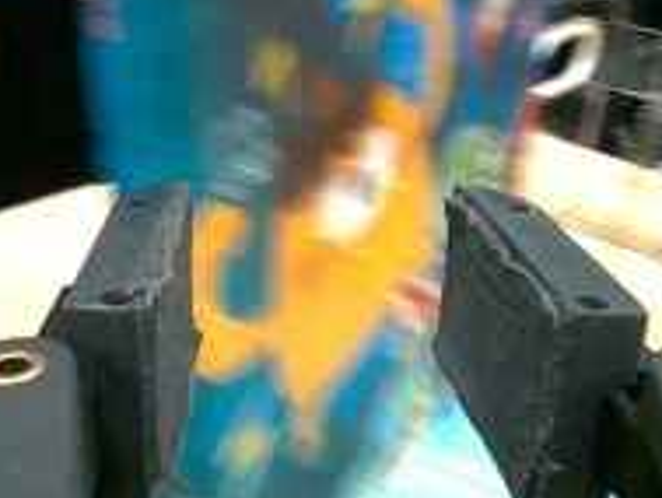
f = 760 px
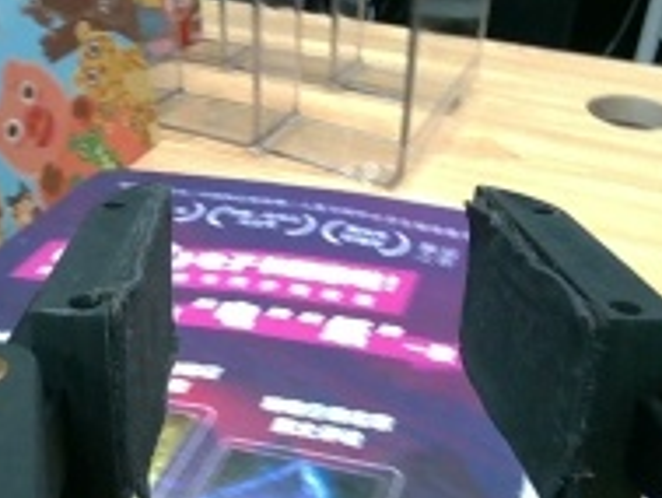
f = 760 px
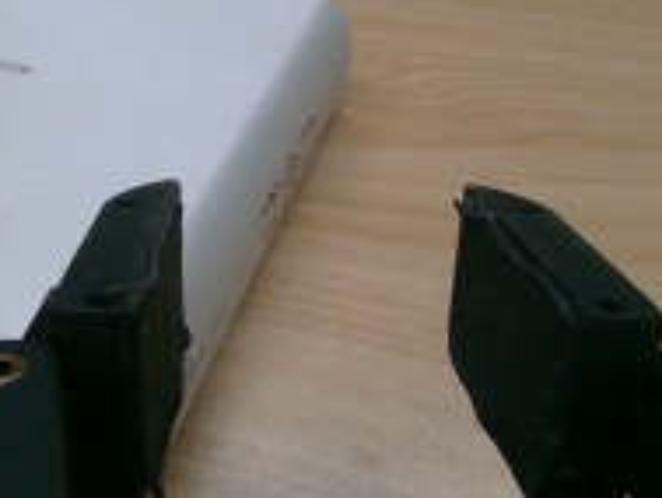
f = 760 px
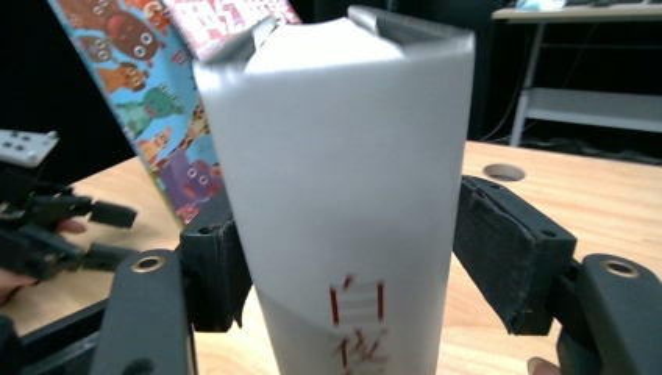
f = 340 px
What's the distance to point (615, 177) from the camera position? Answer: 16.0 in
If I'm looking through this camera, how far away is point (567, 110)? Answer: 62.6 in
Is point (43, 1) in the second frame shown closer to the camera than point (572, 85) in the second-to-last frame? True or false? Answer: false
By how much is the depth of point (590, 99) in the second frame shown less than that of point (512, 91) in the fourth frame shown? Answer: 51.9 in
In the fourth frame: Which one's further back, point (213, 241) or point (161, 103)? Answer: point (161, 103)
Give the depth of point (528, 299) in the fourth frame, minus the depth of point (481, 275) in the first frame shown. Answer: -1.0 in
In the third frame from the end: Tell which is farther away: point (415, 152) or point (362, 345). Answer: point (415, 152)
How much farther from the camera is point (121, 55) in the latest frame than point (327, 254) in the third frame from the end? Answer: 2.5 in
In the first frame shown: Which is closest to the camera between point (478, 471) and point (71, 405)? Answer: point (71, 405)
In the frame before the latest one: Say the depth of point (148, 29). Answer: 7.1 in
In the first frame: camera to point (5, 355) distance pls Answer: 2.7 in
